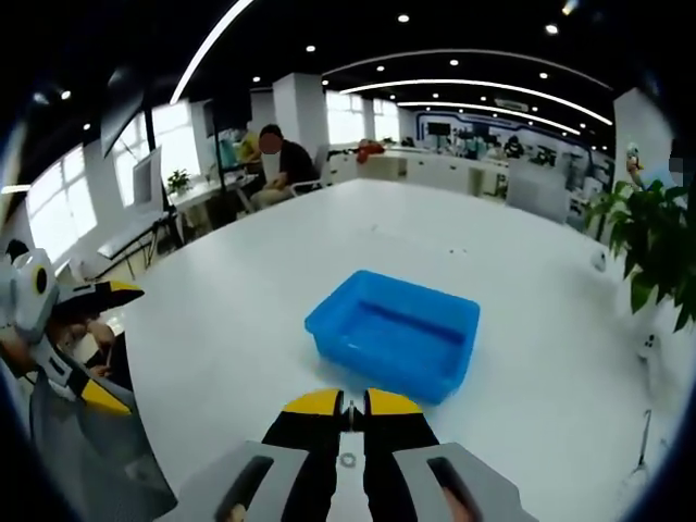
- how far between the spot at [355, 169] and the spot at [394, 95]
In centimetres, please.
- It's about 430.7 cm.
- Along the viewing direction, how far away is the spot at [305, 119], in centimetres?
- Estimated at 331.2 cm.
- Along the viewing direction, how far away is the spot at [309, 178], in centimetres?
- The depth is 193.4 cm.
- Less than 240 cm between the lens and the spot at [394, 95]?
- no
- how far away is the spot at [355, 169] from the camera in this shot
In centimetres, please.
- I'd estimate 294.9 cm.
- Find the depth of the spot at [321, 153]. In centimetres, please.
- Depth: 193.7 cm.
